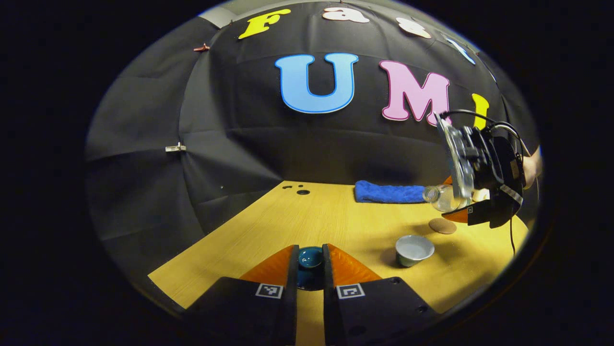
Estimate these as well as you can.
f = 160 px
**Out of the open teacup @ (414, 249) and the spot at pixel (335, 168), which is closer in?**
The open teacup @ (414, 249).

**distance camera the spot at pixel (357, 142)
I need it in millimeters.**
Roughly 588 millimeters.

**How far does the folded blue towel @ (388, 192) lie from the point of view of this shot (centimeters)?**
Roughly 56.4 centimeters.

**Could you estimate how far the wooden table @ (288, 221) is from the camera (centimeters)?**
Roughly 40.4 centimeters.

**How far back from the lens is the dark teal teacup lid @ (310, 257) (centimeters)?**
Roughly 11.6 centimeters.

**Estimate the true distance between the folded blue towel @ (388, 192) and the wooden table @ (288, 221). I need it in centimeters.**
Roughly 42.8 centimeters.

